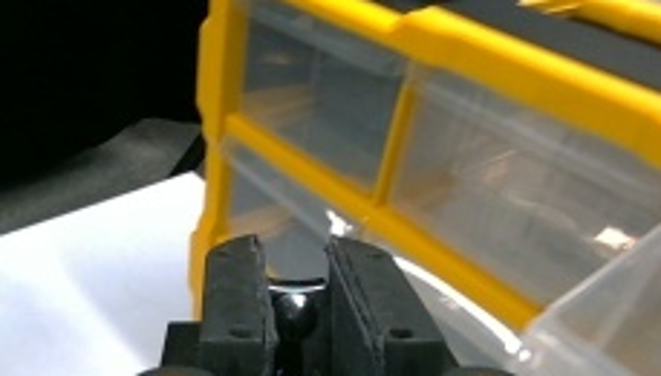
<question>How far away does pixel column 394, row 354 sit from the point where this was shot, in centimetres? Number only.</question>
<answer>7.2</answer>
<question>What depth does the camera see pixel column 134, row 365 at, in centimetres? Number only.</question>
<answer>47.3</answer>
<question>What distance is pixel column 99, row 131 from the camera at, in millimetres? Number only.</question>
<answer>1618</answer>
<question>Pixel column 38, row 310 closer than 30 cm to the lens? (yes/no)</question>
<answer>No</answer>
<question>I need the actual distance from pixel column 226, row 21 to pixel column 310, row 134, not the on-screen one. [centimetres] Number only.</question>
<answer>7.9</answer>
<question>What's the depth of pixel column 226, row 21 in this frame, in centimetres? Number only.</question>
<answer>35.7</answer>
